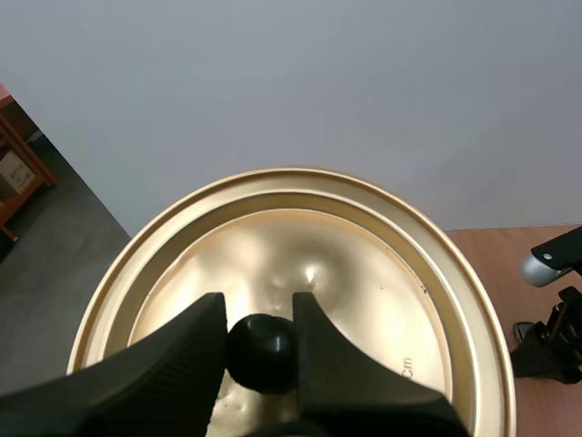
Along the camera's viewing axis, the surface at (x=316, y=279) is 15.5 cm out.
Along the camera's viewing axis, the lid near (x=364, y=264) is 15.3 cm out.
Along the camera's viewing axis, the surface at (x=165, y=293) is 15.8 cm out.
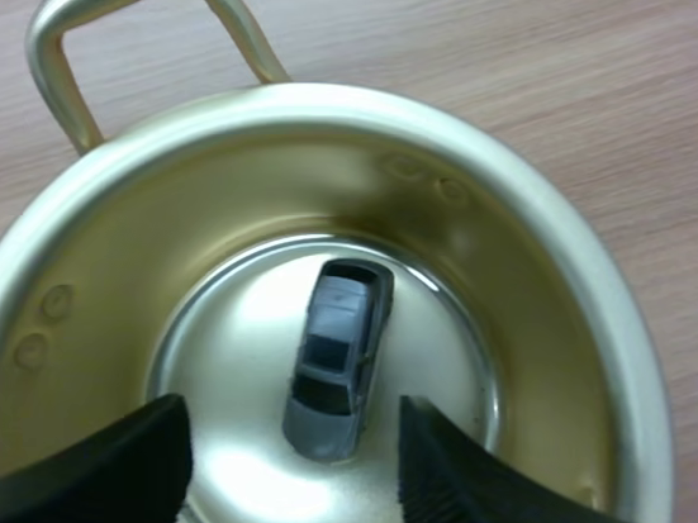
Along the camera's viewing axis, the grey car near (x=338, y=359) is 13.9 cm out.
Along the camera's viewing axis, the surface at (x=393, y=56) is 19.6 cm out.
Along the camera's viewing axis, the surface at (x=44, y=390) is 13.0 cm out.
